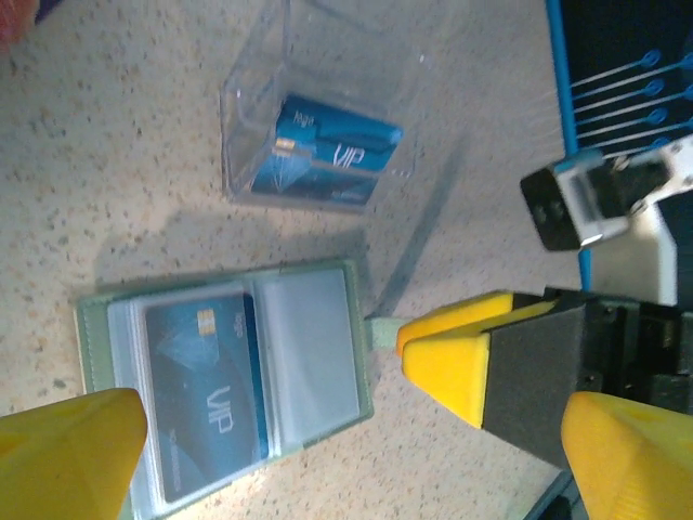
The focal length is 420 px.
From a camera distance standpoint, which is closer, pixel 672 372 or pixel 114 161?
pixel 672 372

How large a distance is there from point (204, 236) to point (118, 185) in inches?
1.78

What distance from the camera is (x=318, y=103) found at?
208mm

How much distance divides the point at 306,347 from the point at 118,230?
4.56 inches

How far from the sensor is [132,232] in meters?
0.191

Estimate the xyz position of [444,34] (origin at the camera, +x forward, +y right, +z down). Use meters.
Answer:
(0.377, 0.088, -0.203)

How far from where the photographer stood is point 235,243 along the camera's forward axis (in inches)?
8.87

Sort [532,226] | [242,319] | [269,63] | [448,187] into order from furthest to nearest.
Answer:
[532,226] → [448,187] → [269,63] → [242,319]

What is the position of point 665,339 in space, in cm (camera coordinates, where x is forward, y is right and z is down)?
(14.8, 11.4, 2.9)

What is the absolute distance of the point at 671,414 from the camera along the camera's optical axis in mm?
77

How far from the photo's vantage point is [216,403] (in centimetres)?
19.9

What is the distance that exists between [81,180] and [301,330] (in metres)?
0.131

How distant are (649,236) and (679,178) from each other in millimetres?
25

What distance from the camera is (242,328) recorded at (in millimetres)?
211

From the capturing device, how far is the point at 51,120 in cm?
17.3

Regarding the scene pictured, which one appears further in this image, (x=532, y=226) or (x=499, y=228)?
(x=532, y=226)

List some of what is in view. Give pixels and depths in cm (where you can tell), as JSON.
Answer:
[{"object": "clear box", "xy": [319, 146]}, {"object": "card holder", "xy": [325, 325], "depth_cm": 25.4}]

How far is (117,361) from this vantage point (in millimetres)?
176
